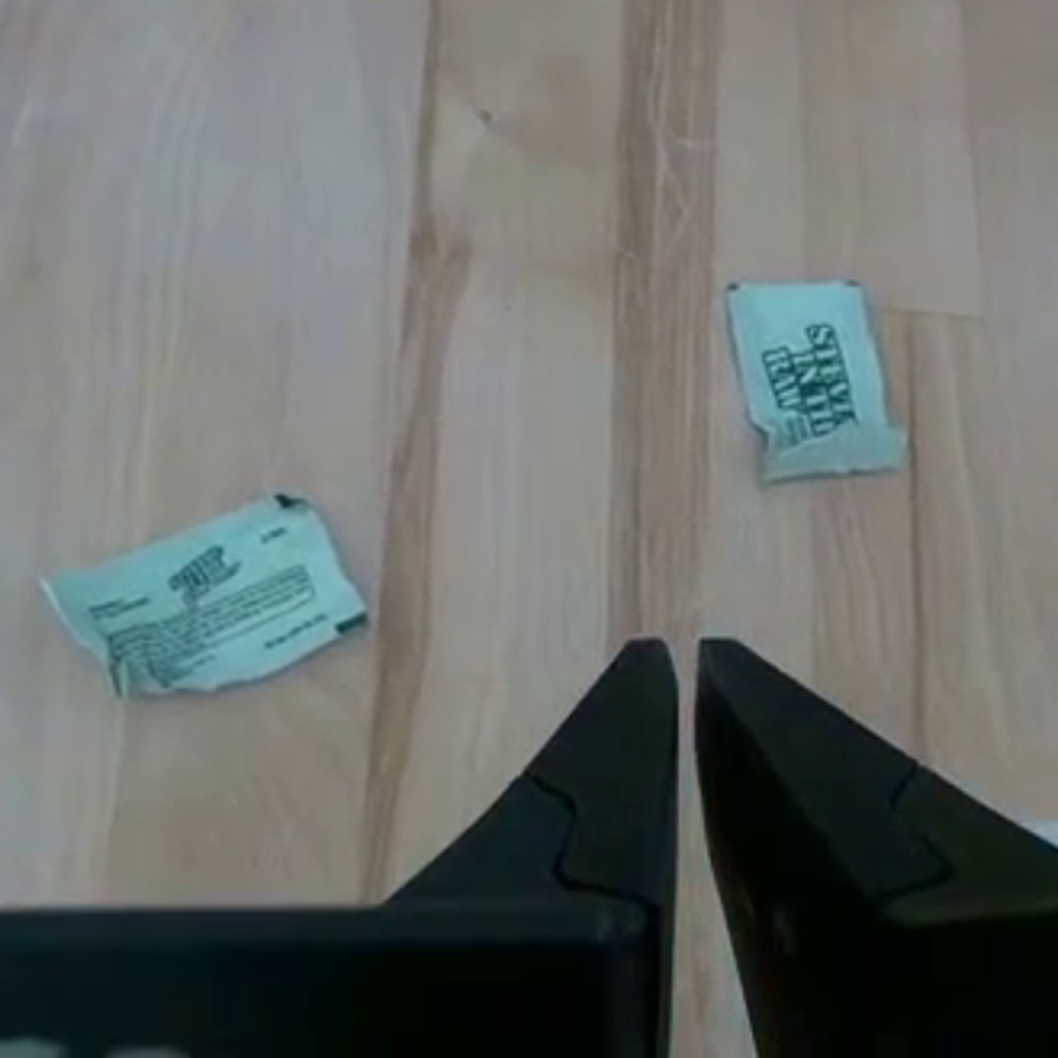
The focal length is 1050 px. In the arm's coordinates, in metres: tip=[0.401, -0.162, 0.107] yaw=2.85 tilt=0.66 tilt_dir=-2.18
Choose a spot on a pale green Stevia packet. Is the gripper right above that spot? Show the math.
Pale green Stevia packet: at (799, 319)
Going straight down, the gripper lands at: (509, 729)
Gap right in the picture ~ 0.066 m
Gap up in the picture ~ 0.094 m
Picture right, in the arm's axes = (cos(yaw), sin(yaw)) = (cos(2.85), sin(2.85)) = (-0.958, 0.287)
Picture up, in the arm's axes = (-sin(yaw), cos(yaw)) = (-0.287, -0.958)
Move = gap right * picture right + gap up * picture up = 0.066 * (-0.958, 0.287) + 0.094 * (-0.287, -0.958) = (-0.090, -0.071) m
Goal = tip + move = (0.401, -0.162) + (-0.090, -0.071) = (0.311, -0.233) m
Distance to move = sqrt((-0.090)**2 + (-0.071)**2) = 0.115 m
Lined up (within 0.02 m)? 0.115 >= 0.02, so no
